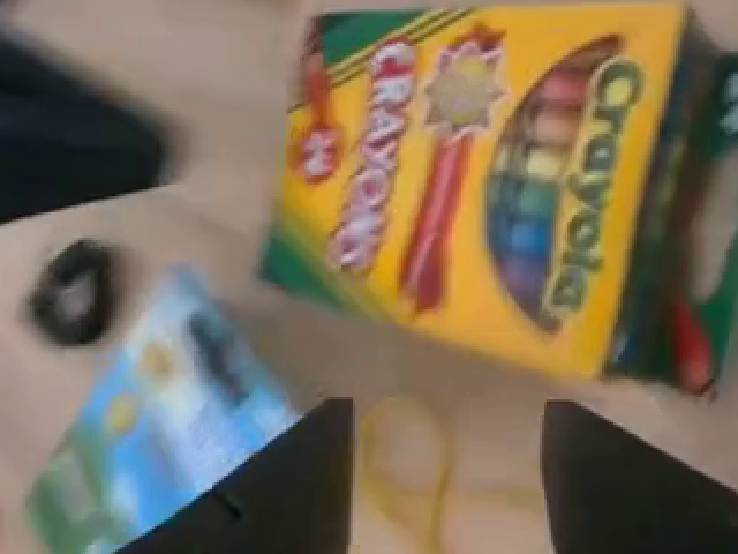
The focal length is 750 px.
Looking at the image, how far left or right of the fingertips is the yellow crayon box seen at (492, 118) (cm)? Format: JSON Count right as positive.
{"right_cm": 1.1}
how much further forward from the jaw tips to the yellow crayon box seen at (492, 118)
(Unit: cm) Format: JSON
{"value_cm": 6.6}
